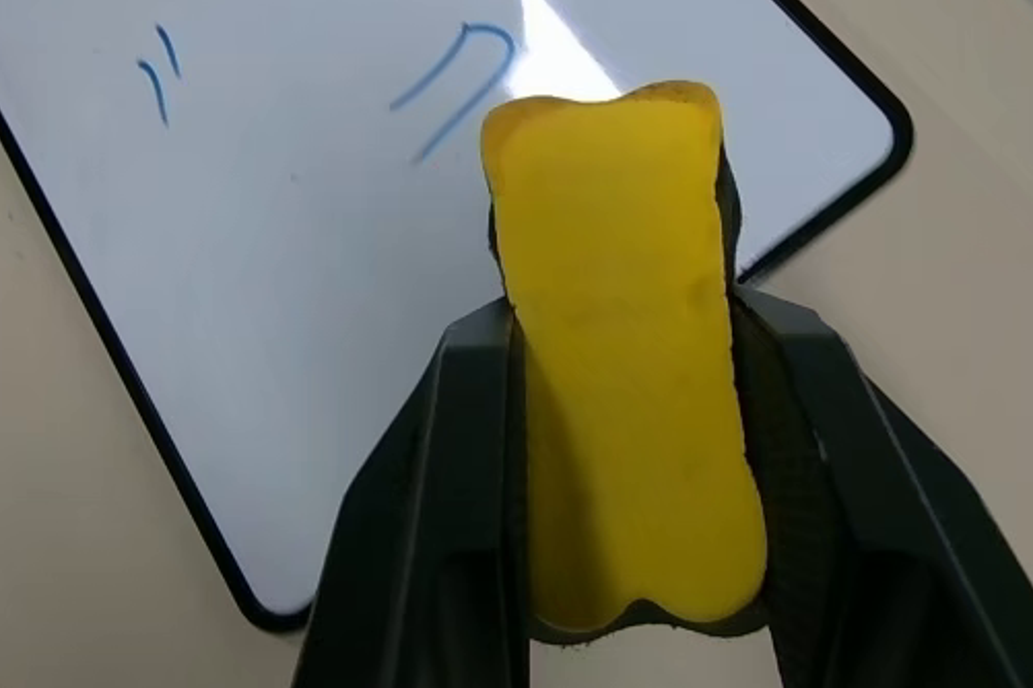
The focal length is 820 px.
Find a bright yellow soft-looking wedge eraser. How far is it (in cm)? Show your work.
Location: (644, 503)
Edge pixels: (598, 104), (651, 602)
Span in the image = sqrt((651 - 598)**2 + (602 - 104)**2) = 501 px
Real span ~ 5.3 cm
Depth = focal length * real span / span in the image = 820 * 5.3 / 501 = 8.7 cm
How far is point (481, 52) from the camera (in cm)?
23.2
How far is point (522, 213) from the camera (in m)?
0.09
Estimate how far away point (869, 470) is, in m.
0.07
